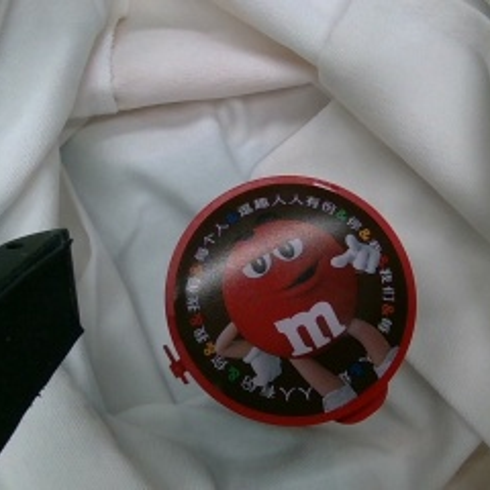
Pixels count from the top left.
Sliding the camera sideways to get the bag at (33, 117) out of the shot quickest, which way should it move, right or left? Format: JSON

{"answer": "right"}

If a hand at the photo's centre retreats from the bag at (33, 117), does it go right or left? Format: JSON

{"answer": "right"}

